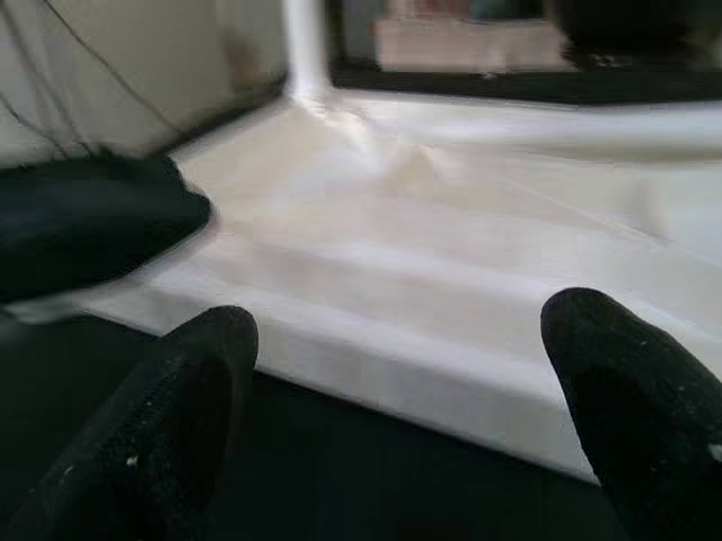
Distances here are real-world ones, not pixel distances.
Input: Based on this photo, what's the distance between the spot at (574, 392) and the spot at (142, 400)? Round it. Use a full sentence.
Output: The distance of the spot at (574, 392) from the spot at (142, 400) is about 0.07 m.
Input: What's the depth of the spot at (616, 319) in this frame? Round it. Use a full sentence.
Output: The spot at (616, 319) has a depth from the camera of 0.08 m.
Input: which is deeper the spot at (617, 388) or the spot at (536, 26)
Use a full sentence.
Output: Comparing the spot at (536, 26) and the spot at (617, 388), the more distant object is the spot at (536, 26).
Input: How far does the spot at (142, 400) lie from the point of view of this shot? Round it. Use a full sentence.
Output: The spot at (142, 400) lies at roughly 0.06 m from the camera.
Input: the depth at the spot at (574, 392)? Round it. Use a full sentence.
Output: Along the camera's viewing axis, the spot at (574, 392) is 0.08 m out.
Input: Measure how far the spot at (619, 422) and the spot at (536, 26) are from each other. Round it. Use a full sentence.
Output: distance from the spot at (619, 422) to the spot at (536, 26) is roughly 1.09 m
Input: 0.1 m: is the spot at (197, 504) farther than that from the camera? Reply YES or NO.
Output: NO
